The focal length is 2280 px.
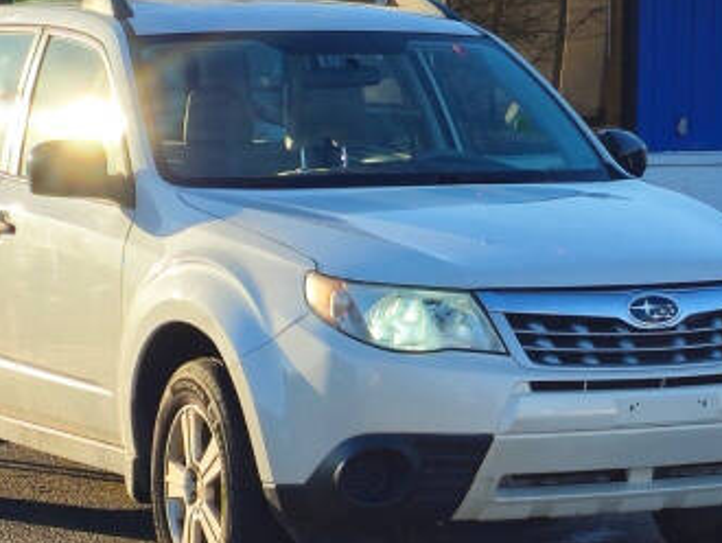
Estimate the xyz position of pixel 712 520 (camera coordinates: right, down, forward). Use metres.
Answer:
(1.07, 0.76, 6.91)

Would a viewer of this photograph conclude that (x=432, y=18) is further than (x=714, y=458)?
Yes

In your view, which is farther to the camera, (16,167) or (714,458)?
(16,167)

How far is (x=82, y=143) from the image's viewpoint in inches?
281

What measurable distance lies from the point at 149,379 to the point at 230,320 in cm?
63

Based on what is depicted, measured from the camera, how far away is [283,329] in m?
6.16

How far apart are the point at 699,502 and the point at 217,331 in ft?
4.66

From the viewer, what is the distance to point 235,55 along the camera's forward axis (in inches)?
294

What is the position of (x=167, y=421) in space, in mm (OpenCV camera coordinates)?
(-561, 435, 6661)

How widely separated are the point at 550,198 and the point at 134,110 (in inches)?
53.1

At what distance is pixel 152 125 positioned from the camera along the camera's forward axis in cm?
718

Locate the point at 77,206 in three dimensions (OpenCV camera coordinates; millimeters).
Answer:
(-894, -204, 7273)

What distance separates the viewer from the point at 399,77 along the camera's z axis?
7.59 m

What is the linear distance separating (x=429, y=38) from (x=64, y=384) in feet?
5.74

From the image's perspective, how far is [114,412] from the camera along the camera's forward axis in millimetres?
7008

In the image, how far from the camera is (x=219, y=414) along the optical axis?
6339 millimetres

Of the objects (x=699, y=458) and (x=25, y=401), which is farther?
(x=25, y=401)

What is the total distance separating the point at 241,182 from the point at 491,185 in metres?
0.78

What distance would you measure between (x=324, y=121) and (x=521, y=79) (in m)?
0.95

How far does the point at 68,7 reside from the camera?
25.9ft

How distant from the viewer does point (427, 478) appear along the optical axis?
6.03 m
